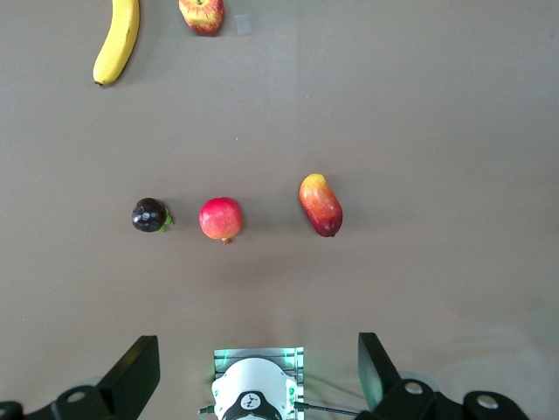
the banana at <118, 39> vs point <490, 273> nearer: The banana at <118, 39>
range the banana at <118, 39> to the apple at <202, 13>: 14.9 centimetres
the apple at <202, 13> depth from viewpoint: 50.9 centimetres
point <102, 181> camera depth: 62.9 centimetres
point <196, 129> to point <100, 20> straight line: 23.3 centimetres
